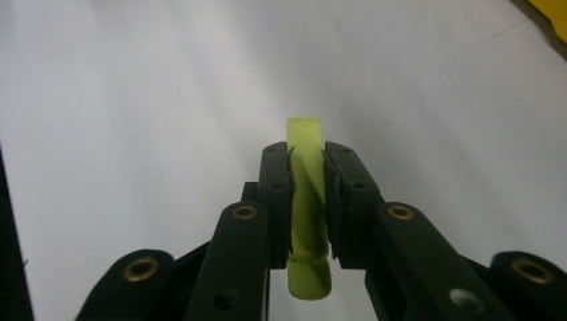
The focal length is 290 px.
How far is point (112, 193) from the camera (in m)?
0.151
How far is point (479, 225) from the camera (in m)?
0.138
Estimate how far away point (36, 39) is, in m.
0.185
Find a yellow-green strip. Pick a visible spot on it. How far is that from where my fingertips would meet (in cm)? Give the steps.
Where the fingertips would meet: pixel (306, 177), depth ≈ 11.2 cm
Yellow-green strip: pixel (308, 201), depth ≈ 8.8 cm
Ahead = object depth − fingertip depth = 8.8 − 11.2 = -2.4 cm
Right of the fingertips ≈ -0.1 cm
Down from the fingertips ≈ 0.6 cm
Distance = √(ahead² + right² + down²) = √((-2.4)² + (-0.1)² + 0.6²) = 2.5 cm
